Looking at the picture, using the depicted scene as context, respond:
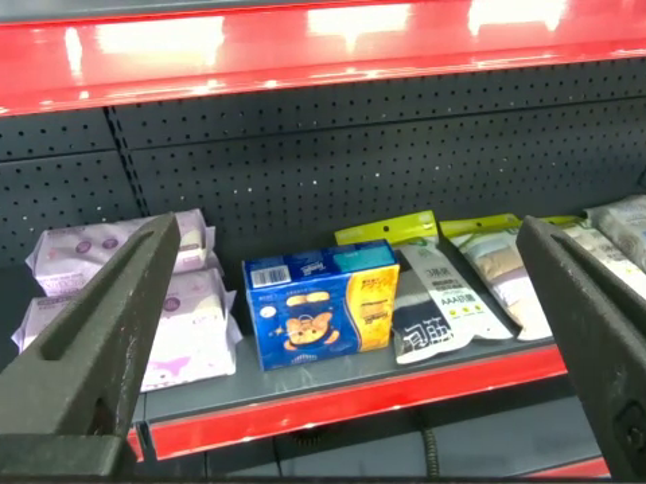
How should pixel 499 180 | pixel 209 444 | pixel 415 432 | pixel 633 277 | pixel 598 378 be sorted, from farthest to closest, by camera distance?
pixel 415 432 > pixel 499 180 > pixel 633 277 > pixel 209 444 > pixel 598 378

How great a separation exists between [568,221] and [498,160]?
16.6 centimetres

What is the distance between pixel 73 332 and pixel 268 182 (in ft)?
1.82

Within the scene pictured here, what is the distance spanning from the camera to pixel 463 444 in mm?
869

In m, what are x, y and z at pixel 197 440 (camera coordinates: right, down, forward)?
(-0.147, 0.232, 0.501)

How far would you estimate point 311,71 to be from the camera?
235mm

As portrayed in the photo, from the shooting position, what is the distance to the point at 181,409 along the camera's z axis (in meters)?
0.49

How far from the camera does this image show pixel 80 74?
21.6cm

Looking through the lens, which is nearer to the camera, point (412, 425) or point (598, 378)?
point (598, 378)

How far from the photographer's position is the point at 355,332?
517mm

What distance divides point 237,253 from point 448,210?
0.35 metres

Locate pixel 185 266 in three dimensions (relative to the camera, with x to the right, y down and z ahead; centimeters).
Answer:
(-17.6, 3.2, 55.2)

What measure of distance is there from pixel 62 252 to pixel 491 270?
0.59 meters

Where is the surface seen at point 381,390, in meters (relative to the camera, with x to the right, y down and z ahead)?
(0.071, 0.181, 0.525)

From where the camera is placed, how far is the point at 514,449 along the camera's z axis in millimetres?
865

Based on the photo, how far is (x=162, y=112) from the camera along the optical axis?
543 mm

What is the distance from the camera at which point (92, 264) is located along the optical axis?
54.1 centimetres

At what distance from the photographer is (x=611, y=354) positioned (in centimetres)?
8.5

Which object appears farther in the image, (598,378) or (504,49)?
(504,49)

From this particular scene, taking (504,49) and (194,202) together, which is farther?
(194,202)

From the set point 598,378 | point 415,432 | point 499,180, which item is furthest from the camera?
point 415,432

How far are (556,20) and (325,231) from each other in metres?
0.48

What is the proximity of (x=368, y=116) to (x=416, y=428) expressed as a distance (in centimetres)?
62.8
